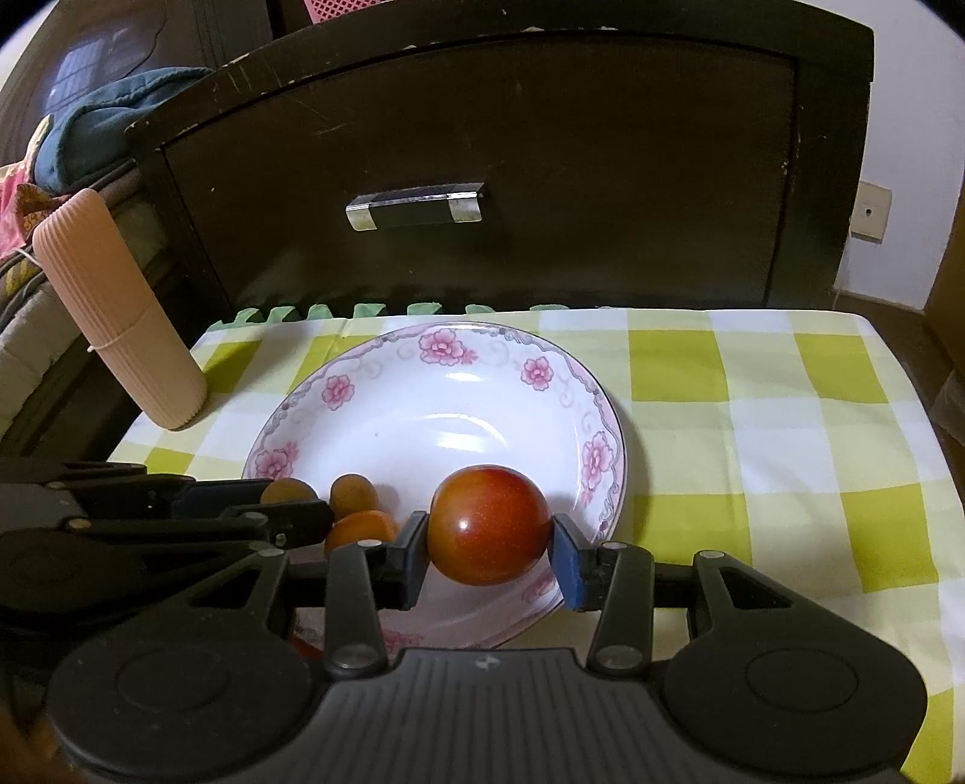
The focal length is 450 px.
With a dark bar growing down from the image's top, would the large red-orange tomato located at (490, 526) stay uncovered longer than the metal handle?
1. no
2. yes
2. yes
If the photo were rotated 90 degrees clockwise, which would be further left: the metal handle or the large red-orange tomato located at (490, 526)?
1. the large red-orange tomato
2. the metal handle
1. the large red-orange tomato
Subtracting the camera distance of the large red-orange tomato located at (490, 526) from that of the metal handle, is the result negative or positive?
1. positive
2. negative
1. positive
